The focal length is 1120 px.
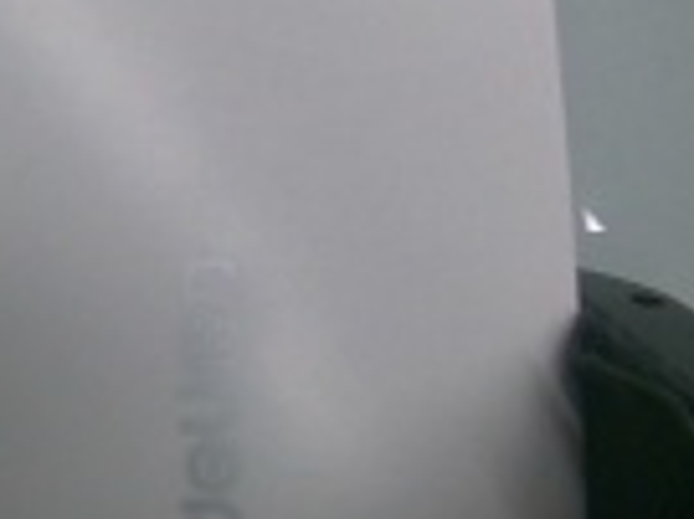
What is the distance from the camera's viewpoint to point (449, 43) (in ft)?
0.30

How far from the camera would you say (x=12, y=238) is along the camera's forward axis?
0.265ft

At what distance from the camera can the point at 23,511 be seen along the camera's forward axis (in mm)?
79

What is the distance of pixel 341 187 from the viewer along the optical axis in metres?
0.09

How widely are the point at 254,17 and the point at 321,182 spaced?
1.4cm

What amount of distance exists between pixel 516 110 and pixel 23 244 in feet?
0.13

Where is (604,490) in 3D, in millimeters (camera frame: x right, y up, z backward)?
(18, -17, -89)

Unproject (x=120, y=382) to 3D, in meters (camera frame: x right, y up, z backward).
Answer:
(-0.017, -0.009, -0.081)

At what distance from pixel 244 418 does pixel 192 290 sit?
1.0 centimetres

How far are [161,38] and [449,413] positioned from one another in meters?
0.04

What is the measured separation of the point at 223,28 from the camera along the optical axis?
8.7cm

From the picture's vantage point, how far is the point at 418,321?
88 mm

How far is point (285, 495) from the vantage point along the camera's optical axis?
3.26 inches

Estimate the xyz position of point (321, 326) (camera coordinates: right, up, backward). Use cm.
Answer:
(-0.2, -0.5, -8.5)

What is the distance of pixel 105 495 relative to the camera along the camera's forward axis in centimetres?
8.0

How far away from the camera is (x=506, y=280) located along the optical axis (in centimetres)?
9.0

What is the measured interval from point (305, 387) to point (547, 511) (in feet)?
0.07
